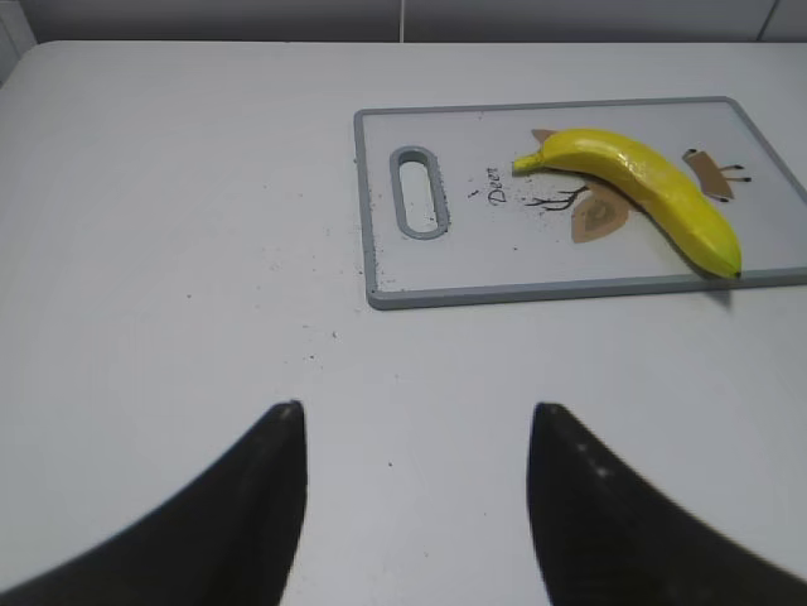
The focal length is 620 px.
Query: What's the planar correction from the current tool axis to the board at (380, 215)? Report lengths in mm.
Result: 23mm left, then 51mm down
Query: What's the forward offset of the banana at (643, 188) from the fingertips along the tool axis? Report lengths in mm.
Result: 370mm
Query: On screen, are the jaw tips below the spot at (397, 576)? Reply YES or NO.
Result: NO
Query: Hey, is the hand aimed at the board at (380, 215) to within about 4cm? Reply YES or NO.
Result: NO
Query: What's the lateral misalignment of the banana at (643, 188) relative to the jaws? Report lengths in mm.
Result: 178mm right
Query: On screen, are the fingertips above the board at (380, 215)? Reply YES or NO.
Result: NO
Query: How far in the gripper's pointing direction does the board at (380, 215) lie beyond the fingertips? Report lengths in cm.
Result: 36.4cm
